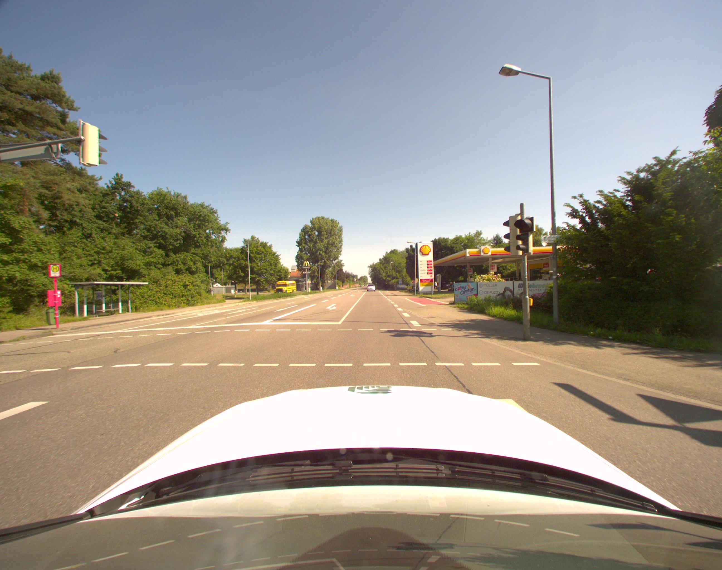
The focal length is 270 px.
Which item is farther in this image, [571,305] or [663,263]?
[571,305]

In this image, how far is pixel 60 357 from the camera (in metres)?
6.62

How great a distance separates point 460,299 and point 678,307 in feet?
43.0

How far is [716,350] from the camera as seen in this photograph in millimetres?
5659

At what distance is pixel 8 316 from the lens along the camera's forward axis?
14.0 m

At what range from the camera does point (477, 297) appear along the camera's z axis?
15342 millimetres

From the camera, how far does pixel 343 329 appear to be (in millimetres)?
9104

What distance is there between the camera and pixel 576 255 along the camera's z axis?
8.87 meters

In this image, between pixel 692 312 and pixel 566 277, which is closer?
pixel 692 312

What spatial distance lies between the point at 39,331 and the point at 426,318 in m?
17.3

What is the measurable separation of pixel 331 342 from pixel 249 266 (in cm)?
3829

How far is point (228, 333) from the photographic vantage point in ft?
28.1

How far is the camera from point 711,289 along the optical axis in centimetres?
663

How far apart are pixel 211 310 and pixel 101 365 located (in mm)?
18654

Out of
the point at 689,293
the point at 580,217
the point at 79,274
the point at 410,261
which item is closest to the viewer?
the point at 689,293

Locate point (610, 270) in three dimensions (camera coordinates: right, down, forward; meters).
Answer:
(7.39, -0.39, 8.15)

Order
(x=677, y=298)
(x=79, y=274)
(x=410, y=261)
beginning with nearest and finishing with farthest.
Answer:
(x=677, y=298)
(x=79, y=274)
(x=410, y=261)

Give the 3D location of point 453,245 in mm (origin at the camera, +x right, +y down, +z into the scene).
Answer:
(20723, -8778, 63805)

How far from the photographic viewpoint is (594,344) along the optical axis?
654cm

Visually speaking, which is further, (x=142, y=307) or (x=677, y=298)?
(x=142, y=307)

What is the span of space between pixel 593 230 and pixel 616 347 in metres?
4.12

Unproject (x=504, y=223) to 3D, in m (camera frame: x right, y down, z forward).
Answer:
(4.02, -1.72, 7.85)

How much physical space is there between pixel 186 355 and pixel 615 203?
1178cm
